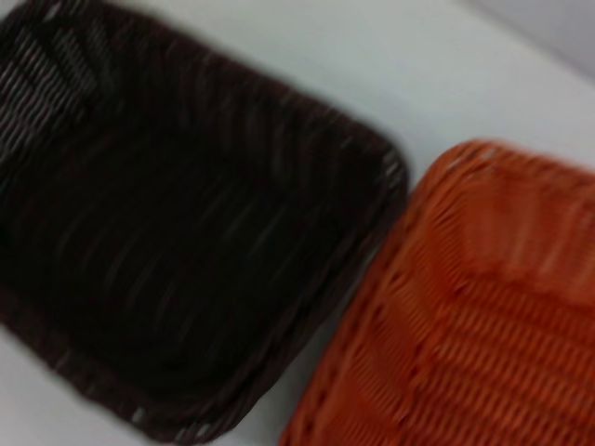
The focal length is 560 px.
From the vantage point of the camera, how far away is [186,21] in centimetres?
52.3

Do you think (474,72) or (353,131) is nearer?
(353,131)

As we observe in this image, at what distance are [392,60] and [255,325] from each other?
274 millimetres

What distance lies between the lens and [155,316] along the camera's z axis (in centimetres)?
35.7

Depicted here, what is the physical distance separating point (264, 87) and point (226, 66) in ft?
0.098

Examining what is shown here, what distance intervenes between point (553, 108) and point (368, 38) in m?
0.170

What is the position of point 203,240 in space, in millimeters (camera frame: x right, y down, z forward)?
(-69, 11, 385)

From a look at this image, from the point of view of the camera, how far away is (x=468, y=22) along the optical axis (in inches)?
20.63

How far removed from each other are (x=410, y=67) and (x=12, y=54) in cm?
30.9

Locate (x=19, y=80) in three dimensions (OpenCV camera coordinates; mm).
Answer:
(-197, -100, 393)

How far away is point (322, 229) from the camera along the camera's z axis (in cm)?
38.4

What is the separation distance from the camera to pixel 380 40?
0.511 metres

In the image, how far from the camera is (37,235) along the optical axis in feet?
1.280

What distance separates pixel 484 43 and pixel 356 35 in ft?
0.376

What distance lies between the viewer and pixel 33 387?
330 mm

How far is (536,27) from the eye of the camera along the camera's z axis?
514 millimetres

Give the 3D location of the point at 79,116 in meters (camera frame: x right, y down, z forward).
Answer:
(-0.173, -0.083, 0.438)

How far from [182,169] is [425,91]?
0.213 meters

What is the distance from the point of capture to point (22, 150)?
41.6 centimetres

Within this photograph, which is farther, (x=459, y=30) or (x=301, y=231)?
(x=459, y=30)

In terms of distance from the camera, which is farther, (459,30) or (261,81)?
(459,30)
